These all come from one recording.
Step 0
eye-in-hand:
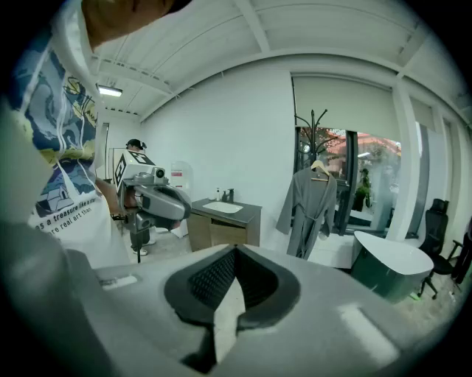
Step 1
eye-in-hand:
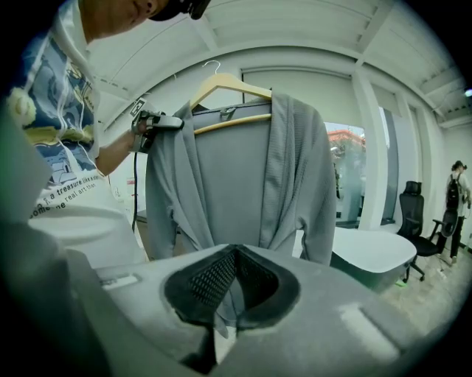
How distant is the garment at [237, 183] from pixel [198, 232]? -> About 13cm
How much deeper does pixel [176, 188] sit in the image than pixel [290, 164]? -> About 5cm
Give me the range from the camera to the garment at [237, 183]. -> About 21cm
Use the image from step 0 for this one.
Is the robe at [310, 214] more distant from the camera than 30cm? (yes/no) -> Yes
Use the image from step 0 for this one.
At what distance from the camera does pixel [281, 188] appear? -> About 114cm
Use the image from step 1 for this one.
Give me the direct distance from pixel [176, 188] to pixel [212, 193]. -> About 9cm
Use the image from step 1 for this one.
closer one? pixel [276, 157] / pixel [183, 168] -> Pixel [276, 157]
